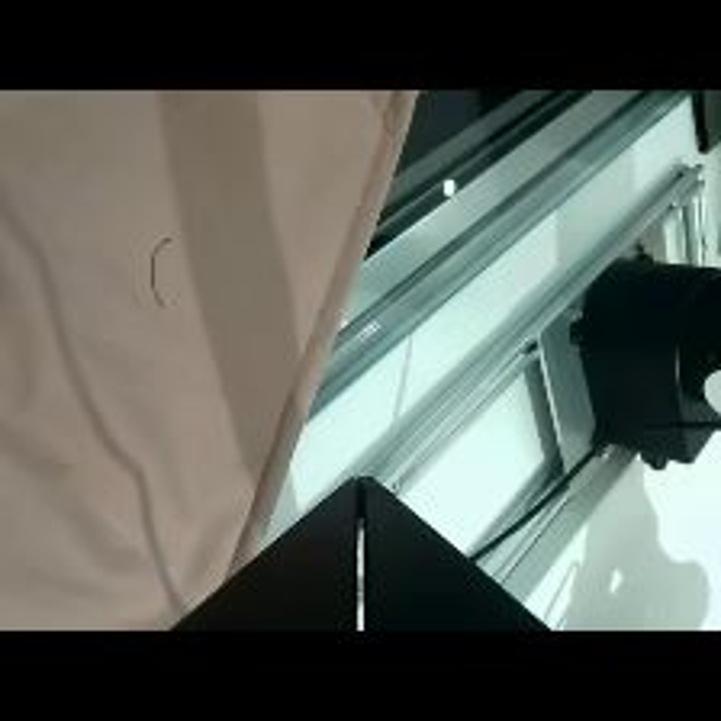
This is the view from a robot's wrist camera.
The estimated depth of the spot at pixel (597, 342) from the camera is 20.0 inches.
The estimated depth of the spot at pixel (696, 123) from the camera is 24.5 inches.
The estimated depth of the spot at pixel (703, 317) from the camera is 18.3 inches.
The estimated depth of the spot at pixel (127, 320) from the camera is 12.2 inches.
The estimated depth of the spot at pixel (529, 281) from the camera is 19.7 inches.
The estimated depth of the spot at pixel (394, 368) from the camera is 16.8 inches.
